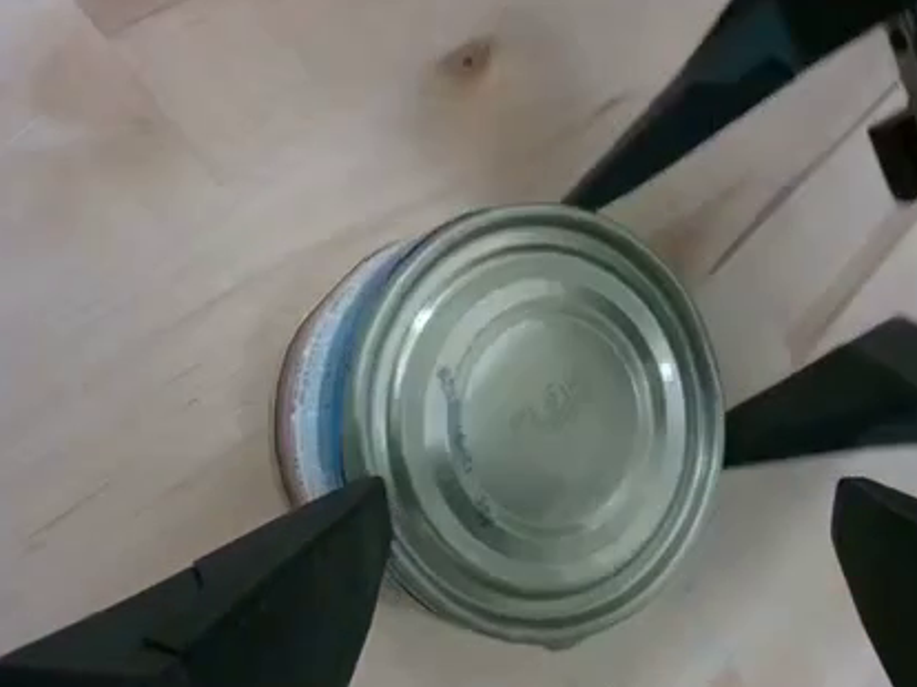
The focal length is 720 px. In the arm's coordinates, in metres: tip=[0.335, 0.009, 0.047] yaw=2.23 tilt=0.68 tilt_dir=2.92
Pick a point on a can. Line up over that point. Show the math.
Can: pixel (523, 417)
Spot straight below the gripper: (550, 494)
Error right in the picture: about -0.005 m
Error up in the picture: about 0.014 m
Picture right, in the arm's axes = (cos(yaw), sin(yaw)) = (cos(2.23), sin(2.23)) = (-0.612, 0.790)
Picture up, in the arm's axes = (-sin(yaw), cos(yaw)) = (-0.790, -0.612)
Move = error right * picture right + error up * picture up = -0.005 * (-0.612, 0.790) + 0.014 * (-0.790, -0.612) = (-0.008, -0.013) m
Goal = tip + move = (0.335, 0.009) + (-0.008, -0.013) = (0.327, -0.004) m
Length of the move = sqrt((-0.008)^2 + (-0.013)^2) = 0.015 m
Lined up before the move (within 0.02 m)? 0.015 < 0.02, so yes
